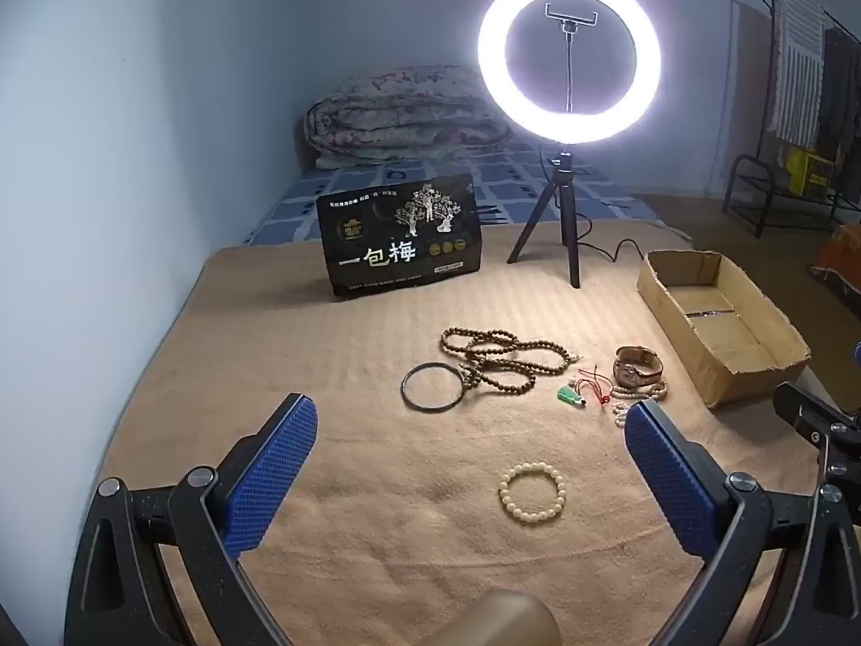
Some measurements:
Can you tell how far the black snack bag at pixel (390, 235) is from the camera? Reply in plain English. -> The depth of the black snack bag at pixel (390, 235) is 20.8 inches.
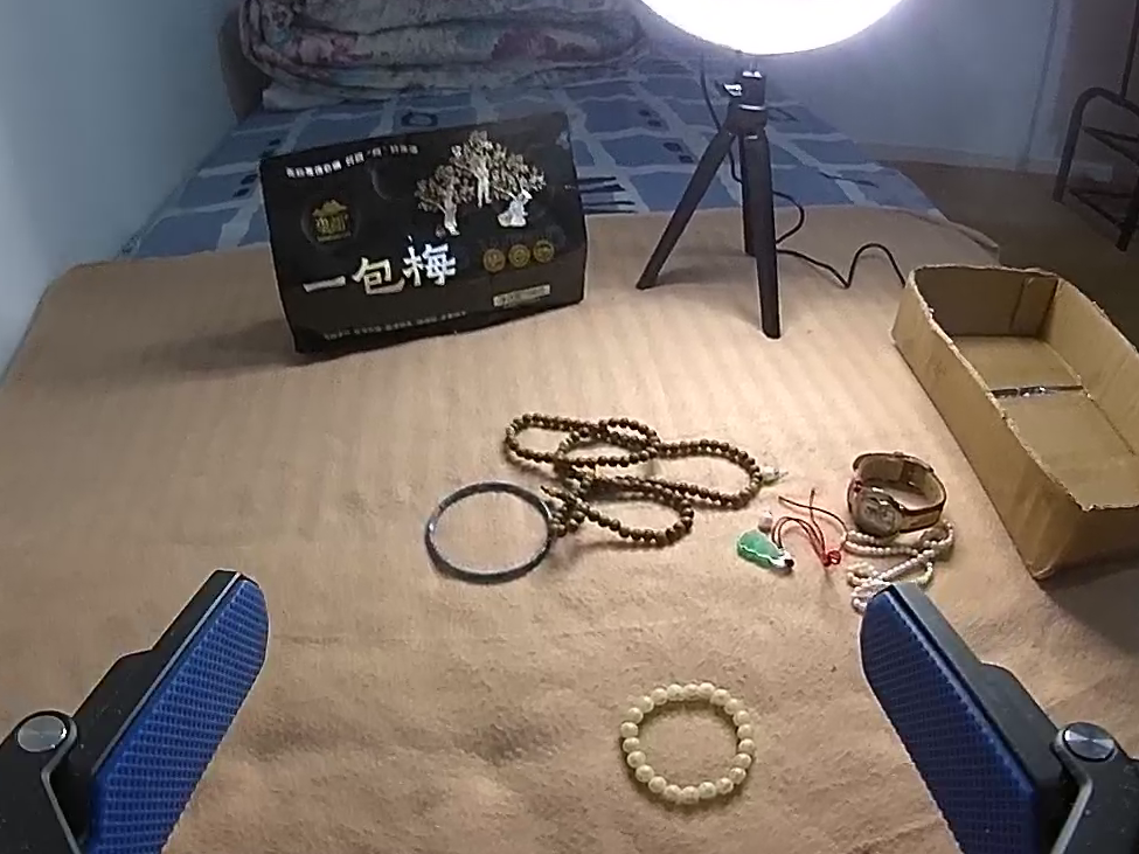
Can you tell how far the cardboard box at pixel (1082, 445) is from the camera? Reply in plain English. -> The depth of the cardboard box at pixel (1082, 445) is 16.6 inches.
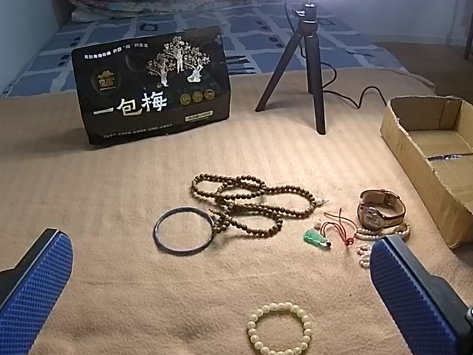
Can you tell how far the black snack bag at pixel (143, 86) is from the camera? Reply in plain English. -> The depth of the black snack bag at pixel (143, 86) is 21.1 inches.
